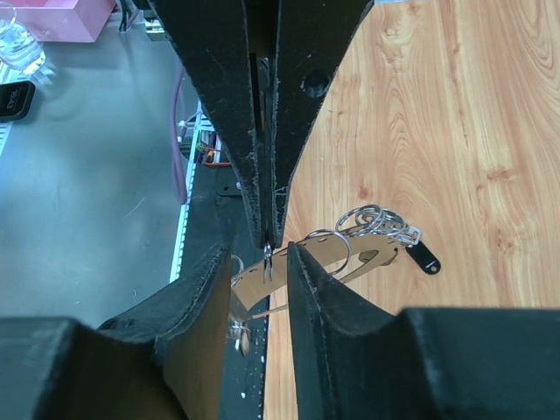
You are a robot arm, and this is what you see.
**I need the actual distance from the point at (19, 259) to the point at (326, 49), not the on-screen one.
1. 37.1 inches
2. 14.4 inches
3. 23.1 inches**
3.

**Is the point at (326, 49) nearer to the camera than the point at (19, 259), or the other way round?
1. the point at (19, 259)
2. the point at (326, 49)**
2.

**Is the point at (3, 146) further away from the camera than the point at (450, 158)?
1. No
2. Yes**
2.

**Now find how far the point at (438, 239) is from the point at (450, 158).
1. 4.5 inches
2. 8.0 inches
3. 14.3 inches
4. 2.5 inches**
1.

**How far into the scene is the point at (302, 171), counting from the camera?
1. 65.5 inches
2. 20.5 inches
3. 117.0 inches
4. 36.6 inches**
2.

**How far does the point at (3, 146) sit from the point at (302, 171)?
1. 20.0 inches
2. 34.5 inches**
1.

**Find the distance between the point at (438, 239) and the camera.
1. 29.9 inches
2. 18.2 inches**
2.

